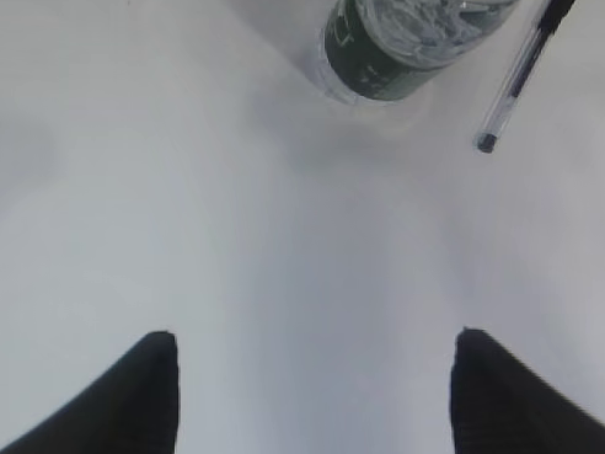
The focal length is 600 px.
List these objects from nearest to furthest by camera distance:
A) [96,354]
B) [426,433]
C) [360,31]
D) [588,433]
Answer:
[588,433], [360,31], [96,354], [426,433]

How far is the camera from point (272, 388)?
1.037 feet

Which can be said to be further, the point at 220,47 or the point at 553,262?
the point at 553,262

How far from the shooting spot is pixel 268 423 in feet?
1.031

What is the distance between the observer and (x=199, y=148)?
1.041ft

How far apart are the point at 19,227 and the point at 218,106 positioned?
0.115 meters

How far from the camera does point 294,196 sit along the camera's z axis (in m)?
0.326

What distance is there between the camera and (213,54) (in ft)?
1.057

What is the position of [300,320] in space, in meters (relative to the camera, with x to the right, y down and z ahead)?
(-0.001, 0.050, 0.321)

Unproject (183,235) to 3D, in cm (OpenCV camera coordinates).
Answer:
(-6.1, 0.4, 31.3)

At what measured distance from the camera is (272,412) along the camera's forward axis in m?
0.315

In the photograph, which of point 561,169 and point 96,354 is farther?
point 561,169

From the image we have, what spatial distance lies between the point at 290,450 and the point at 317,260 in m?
0.099

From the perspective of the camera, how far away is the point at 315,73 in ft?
1.090

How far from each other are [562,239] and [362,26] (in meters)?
0.187

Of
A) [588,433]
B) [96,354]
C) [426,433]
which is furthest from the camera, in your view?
[426,433]

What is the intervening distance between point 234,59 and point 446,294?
174 millimetres

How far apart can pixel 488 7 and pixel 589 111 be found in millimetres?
181

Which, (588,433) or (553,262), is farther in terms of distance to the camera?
(553,262)

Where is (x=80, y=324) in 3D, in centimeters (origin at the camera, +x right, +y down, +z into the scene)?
(-10.9, 4.8, 30.0)

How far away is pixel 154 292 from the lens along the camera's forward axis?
1.009ft

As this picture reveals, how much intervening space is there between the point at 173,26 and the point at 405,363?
0.219 metres

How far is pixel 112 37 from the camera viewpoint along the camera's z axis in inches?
12.30
